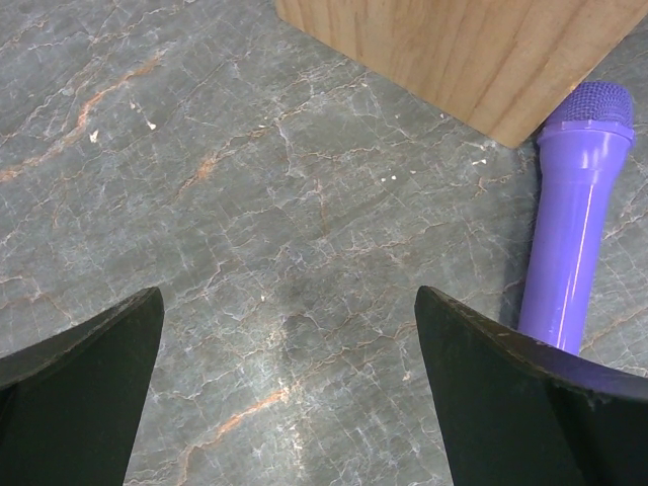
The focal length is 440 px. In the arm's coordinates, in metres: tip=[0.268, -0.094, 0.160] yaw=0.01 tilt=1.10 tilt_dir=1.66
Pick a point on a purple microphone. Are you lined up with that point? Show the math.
Purple microphone: at (575, 218)
Going straight down, the gripper lands at: (322, 318)
Error right in the image ≈ 0.149 m
Error up in the image ≈ 0.053 m
Image right, in the arm's axes = (cos(yaw), sin(yaw)) = (cos(0.01), sin(0.01)) = (1.000, 0.010)
Image up, in the arm's axes = (-sin(yaw), cos(yaw)) = (-0.010, 1.000)
Move = error right × image right + error up × image up = 0.149 × (1.000, 0.010) + 0.053 × (-0.010, 1.000) = (0.148, 0.054) m
New position = tip + move = (0.268, -0.094) + (0.148, 0.054) = (0.416, -0.040) m
Distance to move = √(0.148² + 0.054²) = 0.158 m
Lined up (within 0.02 m)? 0.158 ≥ 0.02, so no
